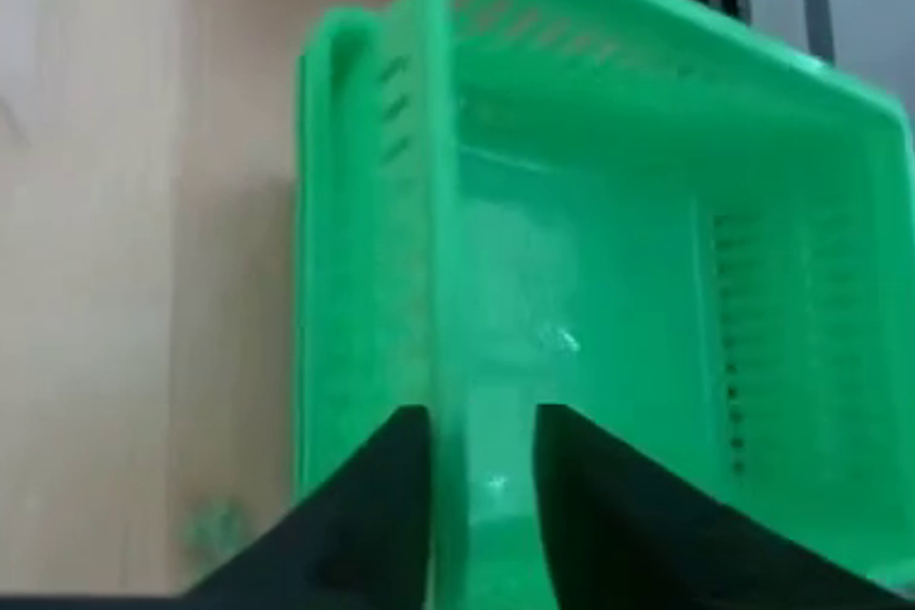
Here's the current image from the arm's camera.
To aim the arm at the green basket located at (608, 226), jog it 43mm right and 1mm up.
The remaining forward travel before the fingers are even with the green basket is 108mm.
